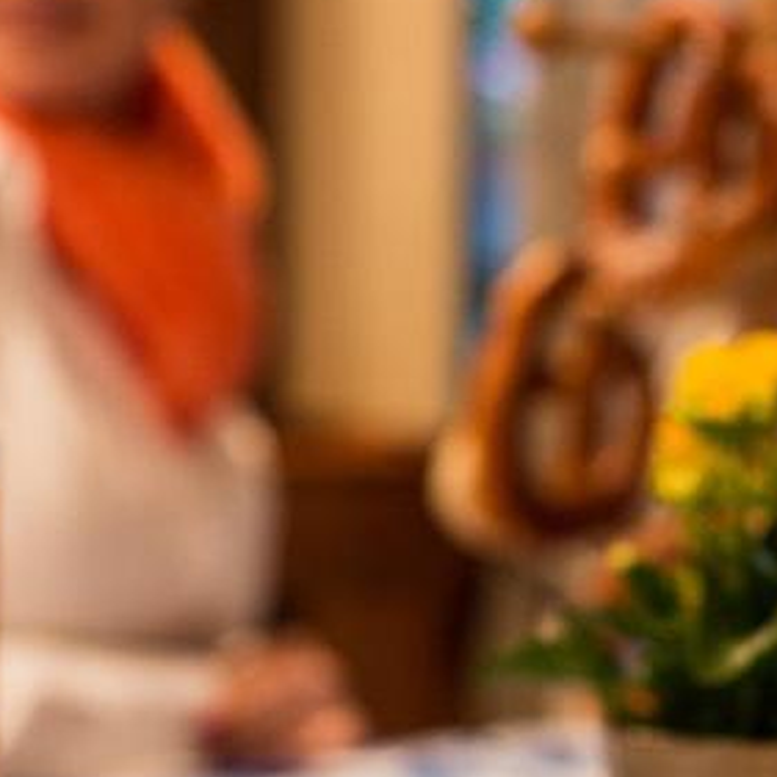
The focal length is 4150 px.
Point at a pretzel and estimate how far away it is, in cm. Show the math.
Position in the image: (692, 145)
Opposite edges: (640, 294), (734, 17)
Size in the image = √((734 - 640)² + (294 - 17)²) = 293 px
True size ≈ 12.2 cm
Depth = focal length × true size / size in the image = 4150 × 12.2 / 293 = 172.8 cm
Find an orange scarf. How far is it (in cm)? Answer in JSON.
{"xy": [150, 214], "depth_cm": 263.5}
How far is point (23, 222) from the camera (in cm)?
255.9
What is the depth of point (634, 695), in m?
1.337
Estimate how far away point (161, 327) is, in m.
2.613
